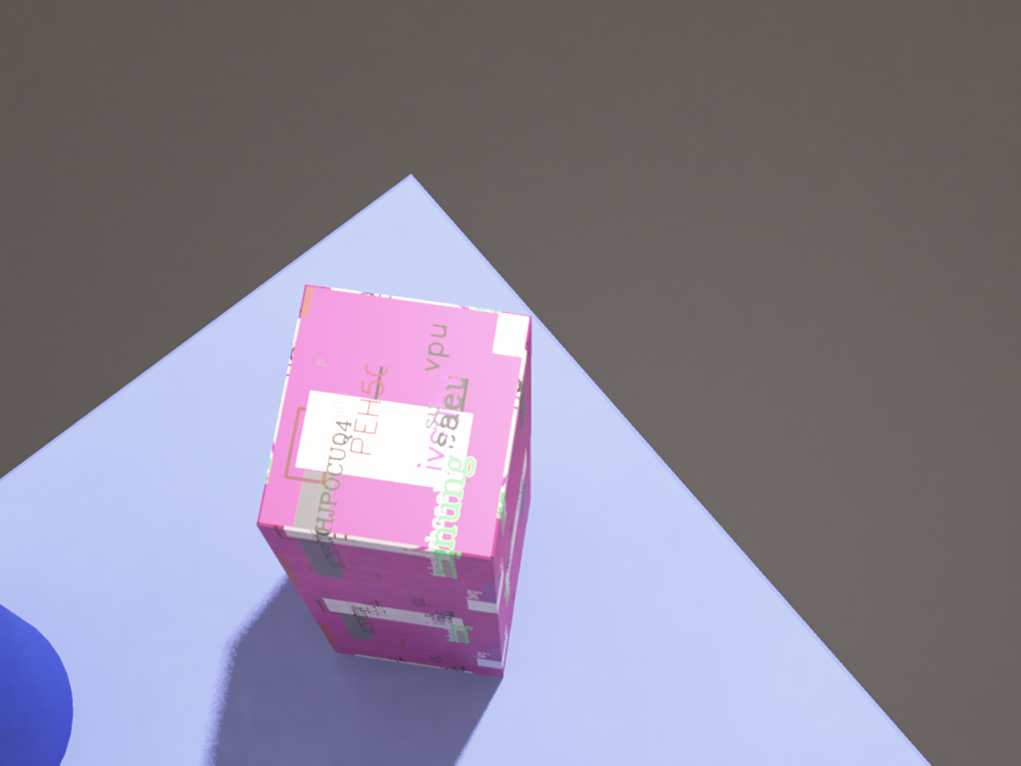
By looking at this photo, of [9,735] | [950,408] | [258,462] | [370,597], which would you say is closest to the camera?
[370,597]

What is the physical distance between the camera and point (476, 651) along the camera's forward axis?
2.145 ft

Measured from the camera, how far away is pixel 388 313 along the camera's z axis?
52.1 centimetres

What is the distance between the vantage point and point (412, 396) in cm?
51.3

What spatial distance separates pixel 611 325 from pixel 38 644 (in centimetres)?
88.9

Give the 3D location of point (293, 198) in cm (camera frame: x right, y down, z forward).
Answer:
(-19.0, -16.1, 155.2)

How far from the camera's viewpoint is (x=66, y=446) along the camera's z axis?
0.737m

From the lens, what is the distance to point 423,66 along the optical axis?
5.219 feet

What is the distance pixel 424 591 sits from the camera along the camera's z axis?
21.99 inches

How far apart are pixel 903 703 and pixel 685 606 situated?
0.756 metres

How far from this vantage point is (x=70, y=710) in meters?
0.698

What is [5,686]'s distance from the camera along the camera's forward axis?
2.008 feet

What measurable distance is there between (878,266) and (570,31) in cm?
34.8

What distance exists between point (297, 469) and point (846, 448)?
1029 millimetres

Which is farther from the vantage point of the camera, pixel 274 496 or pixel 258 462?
pixel 258 462

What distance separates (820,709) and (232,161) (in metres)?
0.992

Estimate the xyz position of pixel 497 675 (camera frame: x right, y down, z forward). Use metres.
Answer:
(-0.005, 0.116, 0.701)

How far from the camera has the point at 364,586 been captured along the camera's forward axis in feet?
1.857

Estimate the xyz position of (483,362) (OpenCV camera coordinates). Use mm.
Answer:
(-8, -6, 516)

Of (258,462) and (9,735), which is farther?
(258,462)

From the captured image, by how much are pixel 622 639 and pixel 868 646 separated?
0.763 meters

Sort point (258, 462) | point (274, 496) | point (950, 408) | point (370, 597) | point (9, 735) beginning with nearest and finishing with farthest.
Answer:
point (274, 496)
point (370, 597)
point (9, 735)
point (258, 462)
point (950, 408)

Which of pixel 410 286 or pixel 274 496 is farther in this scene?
pixel 410 286
